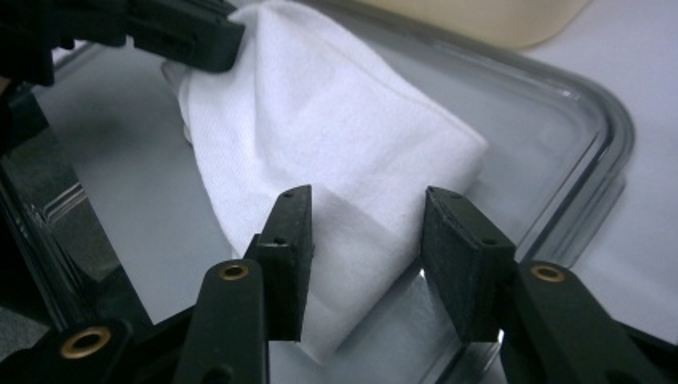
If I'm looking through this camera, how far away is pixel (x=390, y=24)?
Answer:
Close to 18.2 centimeters.
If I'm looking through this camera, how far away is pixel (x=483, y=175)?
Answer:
Close to 12.8 centimeters.
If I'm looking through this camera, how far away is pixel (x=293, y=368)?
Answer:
Close to 10.5 centimeters.
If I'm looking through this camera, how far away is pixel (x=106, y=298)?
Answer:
Close to 13.5 centimeters.
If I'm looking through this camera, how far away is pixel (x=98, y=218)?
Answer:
Close to 15.9 centimeters.
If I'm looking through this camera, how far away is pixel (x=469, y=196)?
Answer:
Close to 12.5 centimeters.
